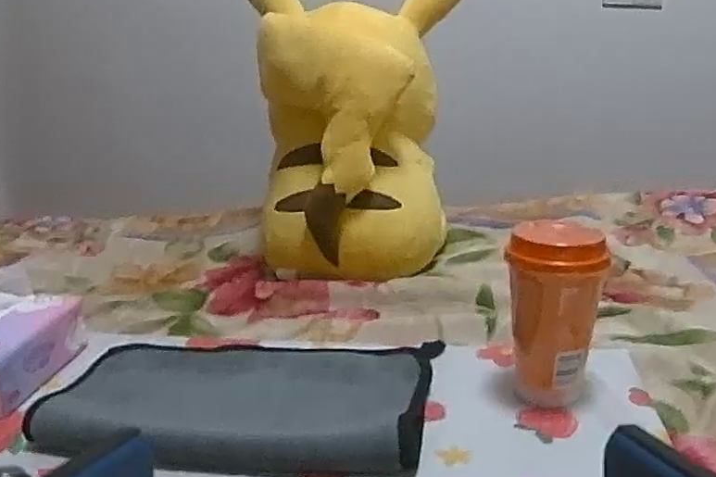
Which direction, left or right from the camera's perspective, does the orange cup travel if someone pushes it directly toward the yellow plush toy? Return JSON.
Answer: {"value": "left"}
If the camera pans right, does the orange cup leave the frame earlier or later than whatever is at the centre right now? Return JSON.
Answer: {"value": "later"}
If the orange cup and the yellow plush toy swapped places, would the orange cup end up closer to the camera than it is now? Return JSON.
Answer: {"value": "no"}
